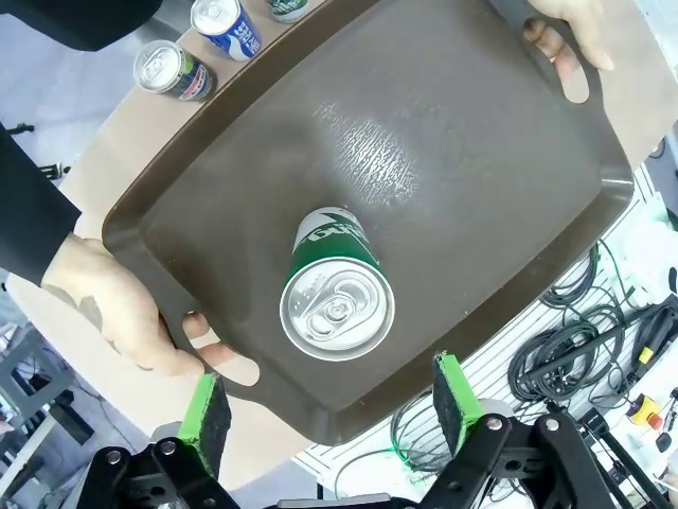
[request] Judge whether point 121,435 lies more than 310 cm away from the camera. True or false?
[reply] false
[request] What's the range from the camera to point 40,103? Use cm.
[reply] around 119.2 cm
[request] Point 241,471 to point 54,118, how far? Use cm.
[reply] around 152.0 cm
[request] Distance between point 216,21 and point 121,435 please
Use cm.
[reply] around 209.8 cm
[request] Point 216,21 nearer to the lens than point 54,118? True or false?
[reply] true
